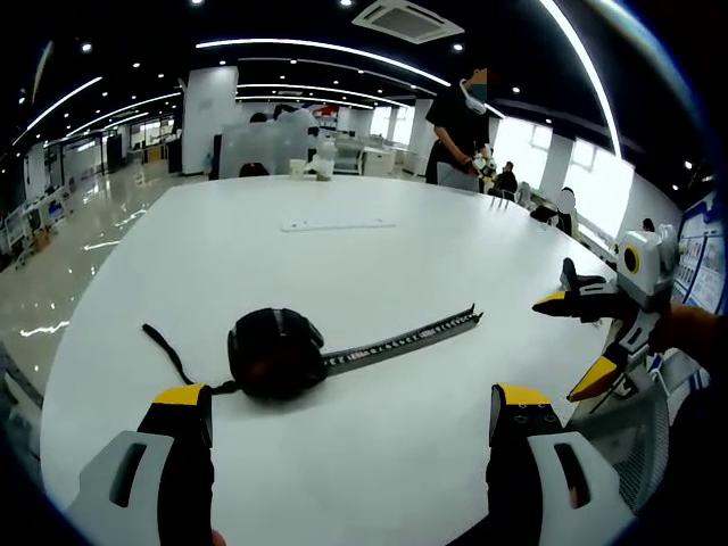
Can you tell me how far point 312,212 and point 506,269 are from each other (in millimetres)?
550

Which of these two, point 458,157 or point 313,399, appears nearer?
point 313,399

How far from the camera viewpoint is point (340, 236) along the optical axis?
538 millimetres

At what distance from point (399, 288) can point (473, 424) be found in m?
0.250

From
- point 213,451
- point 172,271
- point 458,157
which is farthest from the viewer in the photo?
point 458,157

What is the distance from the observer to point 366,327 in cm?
31.8

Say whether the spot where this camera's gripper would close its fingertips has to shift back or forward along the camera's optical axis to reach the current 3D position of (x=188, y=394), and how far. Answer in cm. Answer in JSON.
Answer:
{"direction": "back", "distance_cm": 3.6}

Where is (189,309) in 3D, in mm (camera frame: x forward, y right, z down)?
(285, -246, 47)

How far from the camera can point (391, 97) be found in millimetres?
5417

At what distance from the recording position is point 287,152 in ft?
3.583

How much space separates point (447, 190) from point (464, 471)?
1.411 metres

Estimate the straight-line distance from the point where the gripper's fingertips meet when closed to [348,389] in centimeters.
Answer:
13.7

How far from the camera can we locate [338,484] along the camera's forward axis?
0.152 m

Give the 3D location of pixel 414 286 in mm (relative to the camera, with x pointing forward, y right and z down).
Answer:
(415, 98, 15)

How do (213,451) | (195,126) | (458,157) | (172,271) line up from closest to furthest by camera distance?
(213,451) < (172,271) < (458,157) < (195,126)

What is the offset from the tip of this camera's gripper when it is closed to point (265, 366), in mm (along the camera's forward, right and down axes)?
(61, -79, 14)

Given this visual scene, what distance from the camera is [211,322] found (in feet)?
0.908

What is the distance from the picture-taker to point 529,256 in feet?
2.192

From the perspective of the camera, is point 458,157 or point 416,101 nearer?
point 458,157

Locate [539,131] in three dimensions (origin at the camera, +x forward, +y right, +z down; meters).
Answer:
(3.581, 4.200, -3.385)

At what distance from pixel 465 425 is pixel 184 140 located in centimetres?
548.2

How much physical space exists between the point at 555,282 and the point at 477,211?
0.589 meters

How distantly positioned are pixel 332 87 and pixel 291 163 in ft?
20.286

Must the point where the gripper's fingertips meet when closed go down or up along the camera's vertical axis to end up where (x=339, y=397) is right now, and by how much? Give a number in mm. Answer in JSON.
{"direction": "down", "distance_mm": 66}

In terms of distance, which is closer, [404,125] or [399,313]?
[399,313]

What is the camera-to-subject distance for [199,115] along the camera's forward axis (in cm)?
313.3

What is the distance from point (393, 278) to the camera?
16.76 inches
